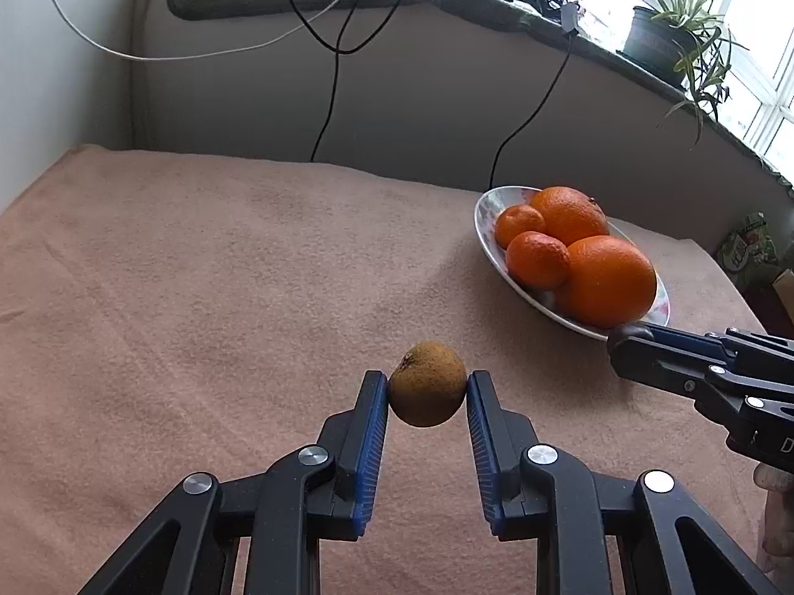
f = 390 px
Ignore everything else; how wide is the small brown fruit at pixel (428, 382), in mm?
The small brown fruit at pixel (428, 382): about 24 mm.
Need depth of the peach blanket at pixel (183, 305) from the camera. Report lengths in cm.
The peach blanket at pixel (183, 305) sits about 18.7 cm away.
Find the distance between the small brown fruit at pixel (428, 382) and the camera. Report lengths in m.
Looks like 0.115 m.
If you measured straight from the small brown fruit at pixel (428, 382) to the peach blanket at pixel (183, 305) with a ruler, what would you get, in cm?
Close to 15.7 cm.
